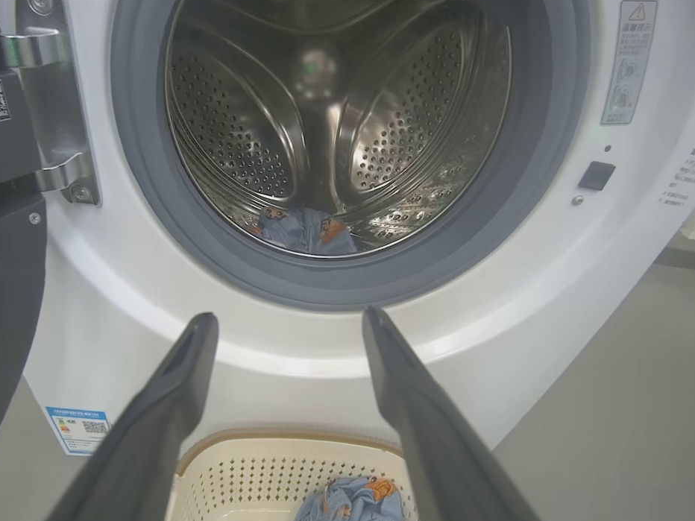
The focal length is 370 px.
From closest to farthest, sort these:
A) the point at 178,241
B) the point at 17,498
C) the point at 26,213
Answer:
the point at 26,213 < the point at 178,241 < the point at 17,498

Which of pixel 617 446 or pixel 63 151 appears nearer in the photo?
pixel 63 151

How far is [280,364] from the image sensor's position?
1.229ft

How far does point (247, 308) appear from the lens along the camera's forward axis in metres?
0.337

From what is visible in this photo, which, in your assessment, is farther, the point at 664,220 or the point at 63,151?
the point at 664,220

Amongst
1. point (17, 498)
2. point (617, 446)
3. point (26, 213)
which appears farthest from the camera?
point (617, 446)

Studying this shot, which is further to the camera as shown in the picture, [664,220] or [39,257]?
[664,220]

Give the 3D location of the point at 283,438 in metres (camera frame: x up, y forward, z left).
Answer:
(-0.199, 0.409, 0.071)

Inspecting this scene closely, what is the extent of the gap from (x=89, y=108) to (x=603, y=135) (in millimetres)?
357

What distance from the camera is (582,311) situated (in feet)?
1.225

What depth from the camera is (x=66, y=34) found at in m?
0.186

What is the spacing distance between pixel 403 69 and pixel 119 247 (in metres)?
0.437

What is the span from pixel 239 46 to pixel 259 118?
10.0 cm

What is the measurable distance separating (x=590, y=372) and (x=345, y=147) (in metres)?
0.670

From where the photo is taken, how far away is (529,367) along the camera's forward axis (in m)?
0.415

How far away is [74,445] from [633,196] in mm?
628

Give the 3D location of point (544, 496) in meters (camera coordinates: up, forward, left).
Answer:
(-0.336, 0.555, -0.279)

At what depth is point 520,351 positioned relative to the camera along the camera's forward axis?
0.397 m

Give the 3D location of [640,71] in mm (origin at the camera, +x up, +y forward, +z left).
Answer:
(126, 260, -195)

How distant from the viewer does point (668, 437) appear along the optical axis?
0.694 metres

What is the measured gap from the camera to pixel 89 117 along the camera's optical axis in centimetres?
21.6

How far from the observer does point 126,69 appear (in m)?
0.204

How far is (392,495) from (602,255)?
0.324 m
